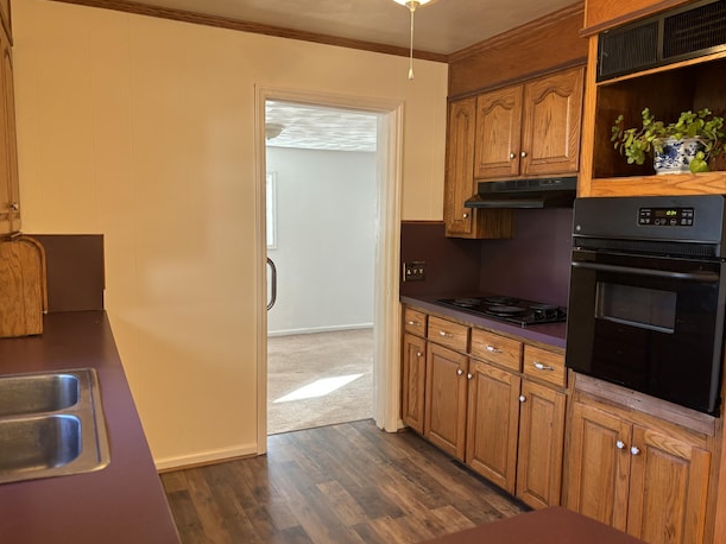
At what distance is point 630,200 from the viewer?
82.9 inches

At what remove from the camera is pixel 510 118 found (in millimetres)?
3142

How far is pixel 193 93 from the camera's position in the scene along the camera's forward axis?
3.00m

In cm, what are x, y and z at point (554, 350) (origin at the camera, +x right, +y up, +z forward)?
(84, -35, 253)

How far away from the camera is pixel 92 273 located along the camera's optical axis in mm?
2861

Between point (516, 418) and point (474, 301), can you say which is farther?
point (474, 301)

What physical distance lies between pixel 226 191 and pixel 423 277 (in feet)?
4.43

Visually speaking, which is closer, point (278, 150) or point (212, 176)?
point (212, 176)

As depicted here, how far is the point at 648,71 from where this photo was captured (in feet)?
6.86

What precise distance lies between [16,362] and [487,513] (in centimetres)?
213

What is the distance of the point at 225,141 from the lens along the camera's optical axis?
3.09 meters

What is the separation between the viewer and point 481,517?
273 centimetres

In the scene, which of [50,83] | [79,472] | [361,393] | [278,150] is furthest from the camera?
[278,150]

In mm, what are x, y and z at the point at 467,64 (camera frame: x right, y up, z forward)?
(628, 1246, 3487)

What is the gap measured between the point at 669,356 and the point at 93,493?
179 centimetres

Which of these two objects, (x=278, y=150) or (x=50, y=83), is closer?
(x=50, y=83)

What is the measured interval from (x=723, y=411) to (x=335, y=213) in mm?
5503

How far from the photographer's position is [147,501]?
1.04 metres

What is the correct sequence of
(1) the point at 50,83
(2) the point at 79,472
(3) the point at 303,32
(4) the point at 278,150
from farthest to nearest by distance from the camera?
(4) the point at 278,150 > (3) the point at 303,32 > (1) the point at 50,83 > (2) the point at 79,472

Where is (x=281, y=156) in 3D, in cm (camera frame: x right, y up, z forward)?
(-94, 133, 663)

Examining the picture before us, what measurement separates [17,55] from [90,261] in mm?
992

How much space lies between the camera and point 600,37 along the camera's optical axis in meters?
2.25

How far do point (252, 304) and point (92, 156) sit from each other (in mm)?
1119
